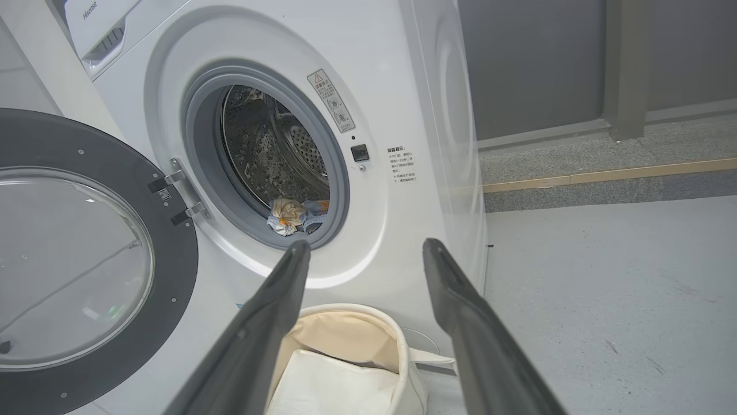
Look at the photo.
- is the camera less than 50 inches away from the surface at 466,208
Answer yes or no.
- Yes.
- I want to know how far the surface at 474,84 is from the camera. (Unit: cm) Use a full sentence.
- The distance from the camera to the surface at 474,84 is 111.4 centimeters.
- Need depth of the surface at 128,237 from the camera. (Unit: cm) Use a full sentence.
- Looking through the camera, the surface at 128,237 is about 49.0 centimeters away.
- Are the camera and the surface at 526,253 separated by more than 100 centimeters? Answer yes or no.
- No.
